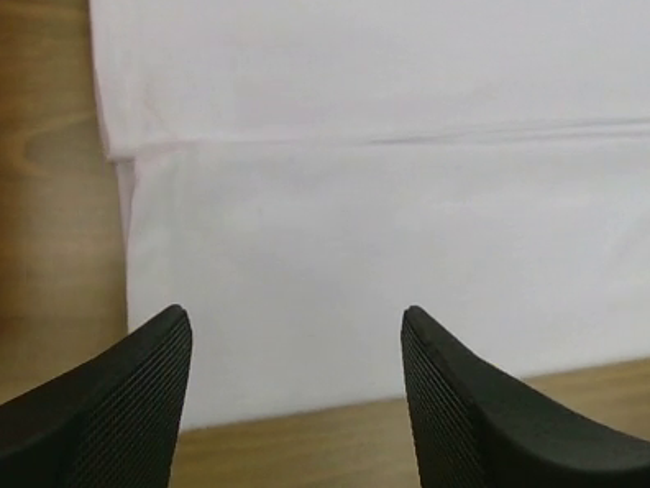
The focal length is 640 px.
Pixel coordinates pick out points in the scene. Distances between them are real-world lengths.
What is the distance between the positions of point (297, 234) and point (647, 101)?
0.582 feet

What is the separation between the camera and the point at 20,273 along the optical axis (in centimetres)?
24.3

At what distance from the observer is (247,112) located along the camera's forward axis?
260mm

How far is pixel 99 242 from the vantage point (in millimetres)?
249

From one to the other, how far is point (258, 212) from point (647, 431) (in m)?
0.21

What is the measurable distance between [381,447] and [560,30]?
0.20 m

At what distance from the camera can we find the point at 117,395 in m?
0.09

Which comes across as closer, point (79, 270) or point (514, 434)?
point (514, 434)

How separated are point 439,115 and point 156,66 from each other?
0.394 ft

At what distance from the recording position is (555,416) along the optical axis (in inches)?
3.33

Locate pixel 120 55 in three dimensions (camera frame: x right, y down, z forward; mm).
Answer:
(-80, -74, 250)

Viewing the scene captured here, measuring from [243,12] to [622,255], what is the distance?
0.655 feet

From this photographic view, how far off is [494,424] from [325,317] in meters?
0.19

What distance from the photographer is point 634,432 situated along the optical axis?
0.987ft

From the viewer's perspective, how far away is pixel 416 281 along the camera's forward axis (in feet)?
0.91

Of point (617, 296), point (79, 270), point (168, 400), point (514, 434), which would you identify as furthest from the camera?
point (617, 296)

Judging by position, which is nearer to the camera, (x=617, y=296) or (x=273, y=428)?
(x=273, y=428)

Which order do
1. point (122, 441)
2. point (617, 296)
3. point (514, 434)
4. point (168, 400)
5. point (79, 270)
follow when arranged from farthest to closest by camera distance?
point (617, 296) → point (79, 270) → point (168, 400) → point (122, 441) → point (514, 434)

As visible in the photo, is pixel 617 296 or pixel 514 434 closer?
pixel 514 434

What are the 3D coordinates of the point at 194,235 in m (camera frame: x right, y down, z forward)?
(-0.052, -0.003, 0.256)

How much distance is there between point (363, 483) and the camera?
0.27m

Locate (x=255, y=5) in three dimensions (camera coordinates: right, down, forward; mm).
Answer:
(-29, -98, 262)

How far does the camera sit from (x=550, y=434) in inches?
3.00
